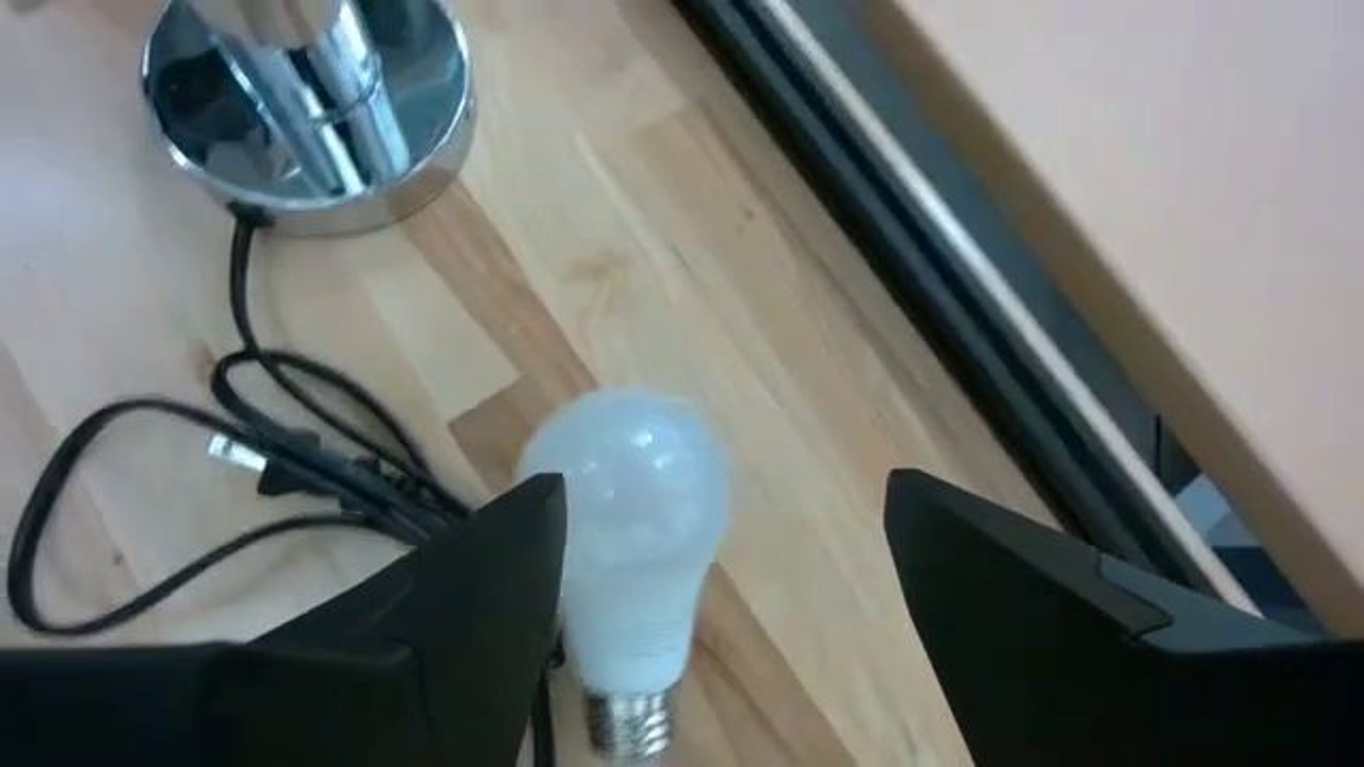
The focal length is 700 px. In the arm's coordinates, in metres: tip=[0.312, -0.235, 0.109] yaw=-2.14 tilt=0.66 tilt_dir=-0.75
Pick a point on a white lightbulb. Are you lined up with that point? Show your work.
White lightbulb: at (629, 512)
Going straight down, the gripper lands at: (689, 525)
Error right in the picture ~ -0.014 m
Error up in the picture ~ 0.002 m
Picture right, in the arm's axes = (cos(yaw), sin(yaw)) = (cos(-2.14), sin(-2.14)) = (-0.539, -0.842)
Picture up, in the arm's axes = (-sin(yaw), cos(yaw)) = (0.842, -0.539)
Move = error right * picture right + error up * picture up = -0.014 * (-0.539, -0.842) + 0.002 * (0.842, -0.539) = (0.009, 0.011) m
Target = tip + move = (0.312, -0.235) + (0.009, 0.011) = (0.321, -0.224) m
Length of the move = sqrt(0.009**2 + 0.011**2) = 0.014 m
Lined up (within 0.02 m)? 0.014 < 0.02, so yes
